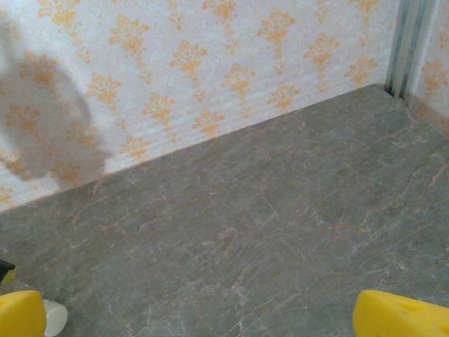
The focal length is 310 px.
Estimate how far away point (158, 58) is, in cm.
47.4
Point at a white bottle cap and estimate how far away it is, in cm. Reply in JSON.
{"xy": [54, 318], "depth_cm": 40.8}
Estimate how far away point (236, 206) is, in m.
0.47
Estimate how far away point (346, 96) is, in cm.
56.6
